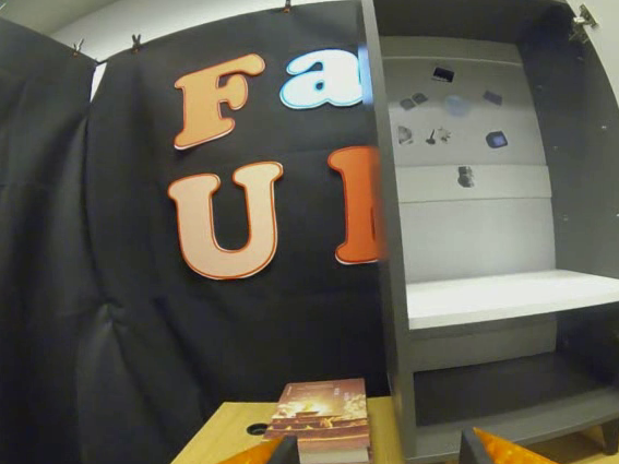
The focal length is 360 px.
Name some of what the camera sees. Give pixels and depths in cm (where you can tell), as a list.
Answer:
- white shelf [519, 297]
- grey cabinet [507, 212]: 62.4 cm

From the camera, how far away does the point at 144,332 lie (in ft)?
3.054

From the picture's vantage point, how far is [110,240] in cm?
95.4

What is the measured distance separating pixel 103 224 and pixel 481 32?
1.175 m

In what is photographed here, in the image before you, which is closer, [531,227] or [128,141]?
[531,227]

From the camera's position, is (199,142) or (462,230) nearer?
(462,230)

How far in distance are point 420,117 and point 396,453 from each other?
2.513 feet

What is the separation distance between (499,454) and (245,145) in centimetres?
96.7

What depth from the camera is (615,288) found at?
1.072ft

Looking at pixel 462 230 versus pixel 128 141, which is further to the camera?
pixel 128 141

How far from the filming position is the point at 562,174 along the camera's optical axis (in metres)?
0.554

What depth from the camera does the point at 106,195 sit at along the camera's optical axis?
38.42 inches

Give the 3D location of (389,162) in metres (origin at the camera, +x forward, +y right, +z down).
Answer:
(0.355, 0.081, -0.085)

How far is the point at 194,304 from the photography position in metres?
0.931

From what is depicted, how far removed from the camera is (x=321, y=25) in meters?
0.989

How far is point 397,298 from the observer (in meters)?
0.341

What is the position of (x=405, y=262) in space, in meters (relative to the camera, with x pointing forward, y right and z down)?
(0.653, 0.185, 0.066)

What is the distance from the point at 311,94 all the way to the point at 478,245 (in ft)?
2.173
